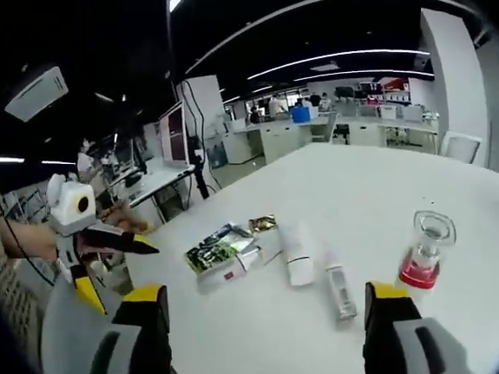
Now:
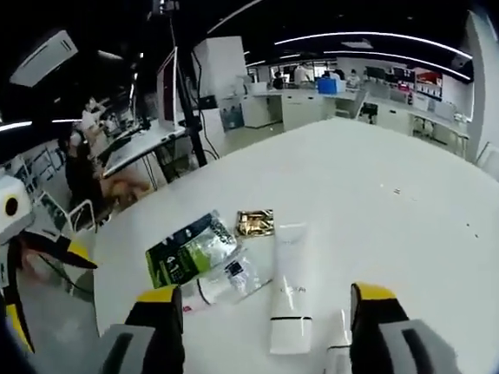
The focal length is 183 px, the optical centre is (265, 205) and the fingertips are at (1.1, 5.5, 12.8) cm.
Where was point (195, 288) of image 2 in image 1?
[236, 261]
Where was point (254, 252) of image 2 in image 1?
[267, 240]
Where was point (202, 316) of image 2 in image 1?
[241, 281]
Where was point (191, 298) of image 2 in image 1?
[233, 268]
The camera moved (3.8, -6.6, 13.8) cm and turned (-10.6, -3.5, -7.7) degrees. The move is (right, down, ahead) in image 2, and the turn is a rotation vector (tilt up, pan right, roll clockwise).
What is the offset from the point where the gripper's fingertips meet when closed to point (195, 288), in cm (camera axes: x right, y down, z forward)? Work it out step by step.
In image 1: (236, 261)
Lens distortion: too large to triangulate
Depth: about 18.4 cm
Right of the camera: about -8.1 cm
Down from the camera: about 9.5 cm
From the fingertips = (right, down, depth) - fingertips = (-8.1, 9.5, 18.4) - (1.1, 5.5, 12.8) = (-9.2, 4.0, 5.6) cm
If I closed now, would that point be between the fingertips? no
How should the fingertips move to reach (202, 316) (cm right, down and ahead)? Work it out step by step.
In image 1: (241, 281)
Lens distortion: too large to triangulate
Depth: about 18.4 cm
Right of the camera: about -7.7 cm
Down from the camera: about 13.5 cm
From the fingertips = (right, down, depth) - fingertips = (-7.7, 13.5, 18.4) - (1.1, 5.5, 12.8) = (-8.8, 8.0, 5.6) cm
If I closed now, would that point be between the fingertips? no
